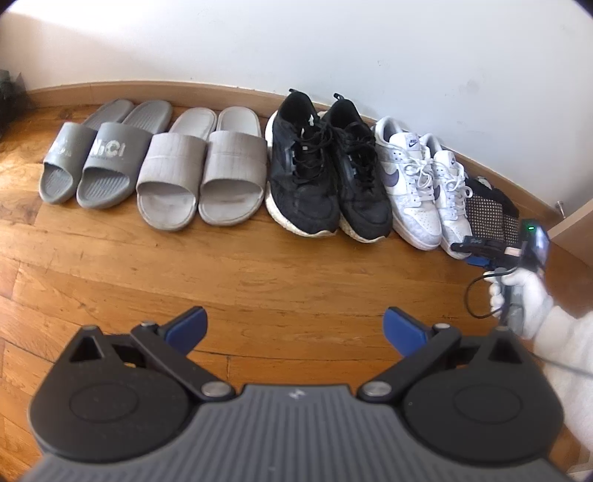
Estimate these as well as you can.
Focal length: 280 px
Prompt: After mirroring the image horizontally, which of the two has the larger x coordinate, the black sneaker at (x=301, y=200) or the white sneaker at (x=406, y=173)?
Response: the black sneaker

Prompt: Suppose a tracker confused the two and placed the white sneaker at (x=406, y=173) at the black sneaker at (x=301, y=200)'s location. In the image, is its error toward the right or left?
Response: left

